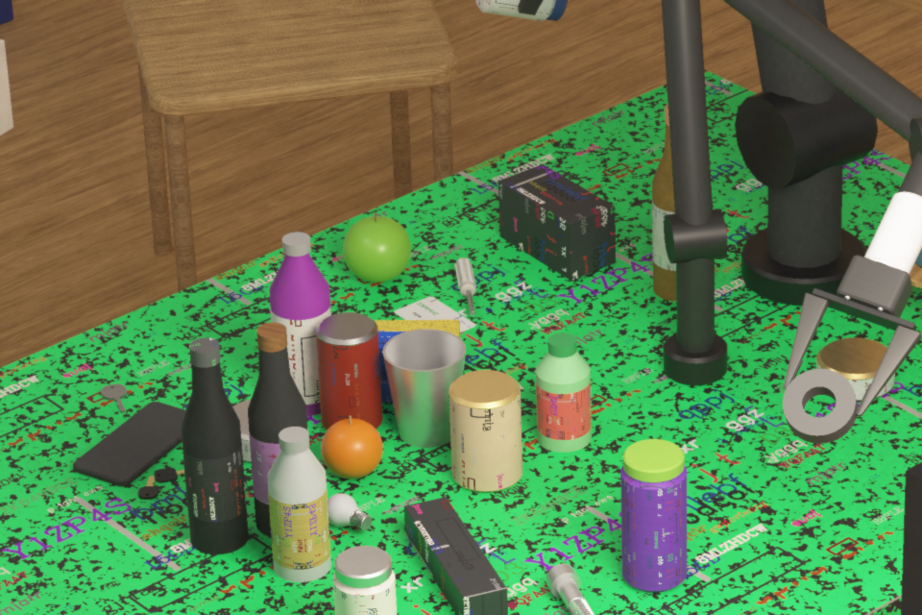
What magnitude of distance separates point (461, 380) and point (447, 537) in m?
0.199

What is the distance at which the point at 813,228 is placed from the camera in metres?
4.128

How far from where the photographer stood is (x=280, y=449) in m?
3.652

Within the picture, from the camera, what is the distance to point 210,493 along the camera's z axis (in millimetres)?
3715

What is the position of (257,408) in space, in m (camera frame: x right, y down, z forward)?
(-0.205, 0.102, 3.710)

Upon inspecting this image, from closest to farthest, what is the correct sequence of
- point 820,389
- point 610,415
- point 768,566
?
point 820,389
point 768,566
point 610,415

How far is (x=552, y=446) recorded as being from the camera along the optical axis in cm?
390.0

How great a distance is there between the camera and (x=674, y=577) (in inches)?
144.06

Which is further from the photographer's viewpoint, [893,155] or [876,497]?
[893,155]

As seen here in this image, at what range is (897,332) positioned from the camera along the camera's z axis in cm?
346.0

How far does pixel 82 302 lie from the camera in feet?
18.243

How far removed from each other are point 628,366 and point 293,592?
549 mm

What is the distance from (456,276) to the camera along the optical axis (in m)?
4.214

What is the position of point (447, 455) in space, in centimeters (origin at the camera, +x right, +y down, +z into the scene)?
(-1.5, 15.7, 390.3)

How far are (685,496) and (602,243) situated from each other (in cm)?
65.0

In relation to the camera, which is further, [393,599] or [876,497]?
[876,497]

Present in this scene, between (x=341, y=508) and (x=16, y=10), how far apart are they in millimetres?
2866
